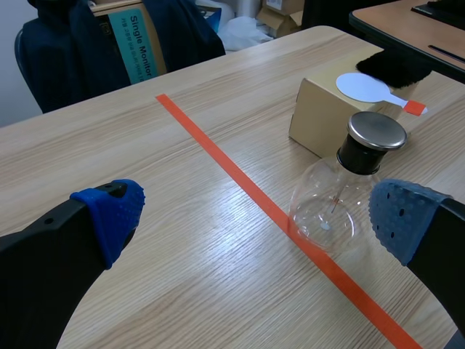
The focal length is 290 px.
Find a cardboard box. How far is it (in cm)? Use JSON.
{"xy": [125, 21], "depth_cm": 55.0}
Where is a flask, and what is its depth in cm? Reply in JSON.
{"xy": [328, 212], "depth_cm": 31.7}
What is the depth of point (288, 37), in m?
0.699
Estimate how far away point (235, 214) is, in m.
0.365
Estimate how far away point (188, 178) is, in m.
0.401
